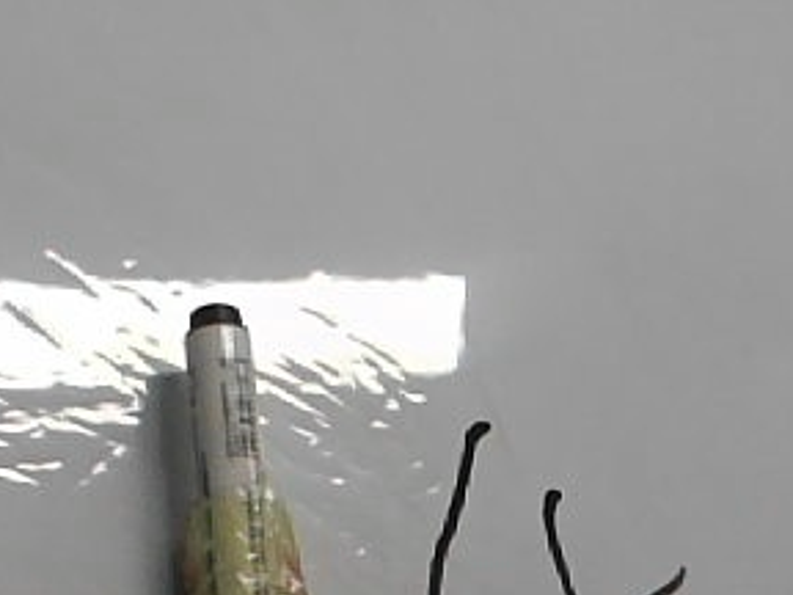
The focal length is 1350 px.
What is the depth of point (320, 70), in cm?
38.6
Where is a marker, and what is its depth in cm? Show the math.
Location: (243, 557)
Edges: (186, 545), (289, 528)
Span in pixels = √((289 − 186)² + (545 − 528)²) = 104 px
Real span ≈ 2.4 cm
Distance from the camera = focal length × real span / span in pixels = 1350 × 2.4 / 104 = 31.2 cm
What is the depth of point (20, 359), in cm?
32.8
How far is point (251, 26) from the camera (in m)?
0.38
